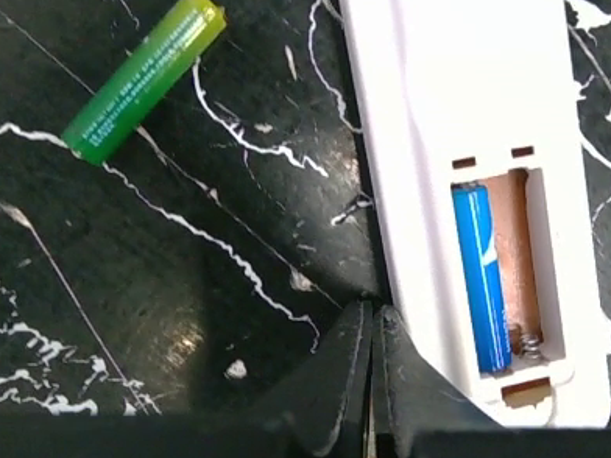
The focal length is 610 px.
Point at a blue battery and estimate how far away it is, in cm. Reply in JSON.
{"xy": [471, 200], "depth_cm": 13.6}
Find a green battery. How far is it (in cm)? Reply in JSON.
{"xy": [194, 24], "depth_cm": 12.6}
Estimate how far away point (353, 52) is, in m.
0.13
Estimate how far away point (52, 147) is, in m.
0.13
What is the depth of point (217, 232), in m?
0.14
